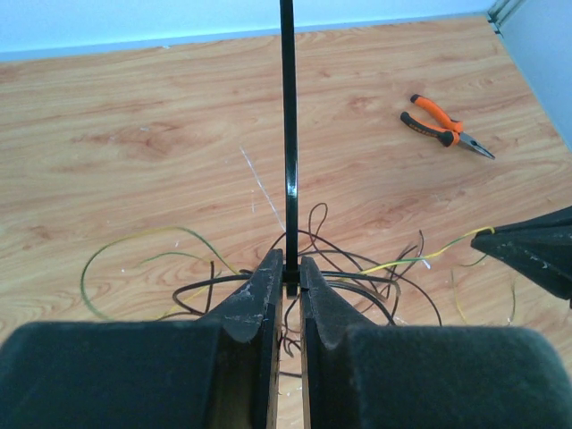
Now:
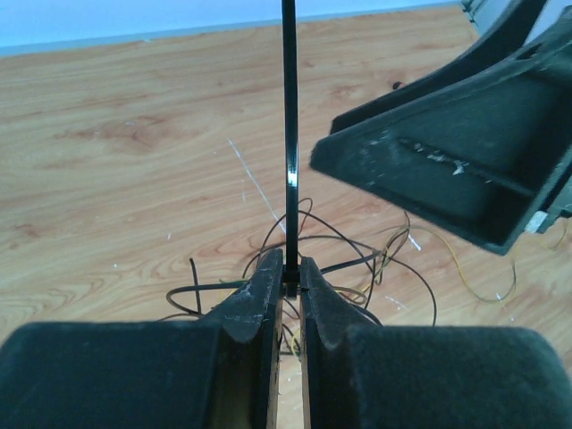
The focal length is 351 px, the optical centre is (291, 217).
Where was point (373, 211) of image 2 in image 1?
[383, 226]
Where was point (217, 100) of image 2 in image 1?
[232, 108]
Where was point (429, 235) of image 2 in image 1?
[440, 253]
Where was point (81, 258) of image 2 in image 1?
[91, 262]
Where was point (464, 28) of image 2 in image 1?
[488, 39]
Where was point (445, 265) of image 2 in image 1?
[454, 286]
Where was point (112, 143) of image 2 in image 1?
[126, 148]
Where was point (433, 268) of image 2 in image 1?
[441, 288]
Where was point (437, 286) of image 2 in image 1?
[444, 307]
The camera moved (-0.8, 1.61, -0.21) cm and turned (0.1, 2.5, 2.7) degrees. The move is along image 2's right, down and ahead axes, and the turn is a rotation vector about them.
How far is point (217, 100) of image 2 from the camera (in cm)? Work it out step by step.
In image 1: (232, 108)
Lens distortion: small
Without the rotation = (232, 108) rotated by (-0.1, -2.5, -2.7) degrees = (211, 111)
Parallax in y = 111 − 100 = 11 px
Pixels from centre = 111 − 217 = -106 px
Depth = (focal length × move down − pixels from centre × move ahead) / parallax = (351 × 1.61 − (-106) × (-0.21)) / 11 = (565.11 − 22.26) / 11 = 542.85 / 11 = 49.4 cm
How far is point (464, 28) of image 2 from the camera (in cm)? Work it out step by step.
In image 1: (488, 39)
Lens distortion: small
Without the rotation = (488, 39) rotated by (-0.1, -2.5, -2.7) degrees = (460, 35)
Parallax in y = 35 − 28 = 7 px, too small to triangulate
Depth by eye ≈ 69.1 cm
